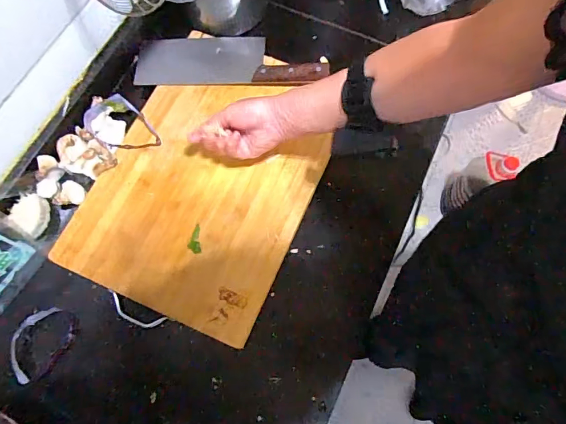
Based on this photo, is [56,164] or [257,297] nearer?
[257,297]

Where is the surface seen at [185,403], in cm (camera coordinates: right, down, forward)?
(-12.0, 23.6, 48.4)

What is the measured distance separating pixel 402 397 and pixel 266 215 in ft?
2.855

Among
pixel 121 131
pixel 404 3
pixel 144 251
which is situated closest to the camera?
pixel 144 251

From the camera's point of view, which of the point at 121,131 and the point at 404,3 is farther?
the point at 404,3

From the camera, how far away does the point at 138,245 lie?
542mm

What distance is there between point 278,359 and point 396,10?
2.256ft

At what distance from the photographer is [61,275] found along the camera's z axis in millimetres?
544

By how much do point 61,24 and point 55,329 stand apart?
399 mm

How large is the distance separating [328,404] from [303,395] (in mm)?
33

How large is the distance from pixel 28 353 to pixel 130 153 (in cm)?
29.7

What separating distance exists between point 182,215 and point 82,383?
244mm

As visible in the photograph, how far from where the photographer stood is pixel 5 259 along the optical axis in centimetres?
48.6

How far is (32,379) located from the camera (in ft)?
1.608

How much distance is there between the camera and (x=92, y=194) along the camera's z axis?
57.3 centimetres

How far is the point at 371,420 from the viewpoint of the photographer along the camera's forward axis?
1139mm

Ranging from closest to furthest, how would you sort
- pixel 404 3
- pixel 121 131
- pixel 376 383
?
pixel 121 131 → pixel 404 3 → pixel 376 383

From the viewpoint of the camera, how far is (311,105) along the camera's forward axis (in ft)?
1.553

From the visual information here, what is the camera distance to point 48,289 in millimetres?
536

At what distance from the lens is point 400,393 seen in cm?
114.0

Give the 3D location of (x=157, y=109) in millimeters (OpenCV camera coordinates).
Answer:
(-189, -155, 606)

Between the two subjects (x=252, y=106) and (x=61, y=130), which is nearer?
(x=252, y=106)

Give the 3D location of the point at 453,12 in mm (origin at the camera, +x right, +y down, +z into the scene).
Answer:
(332, -388, 774)
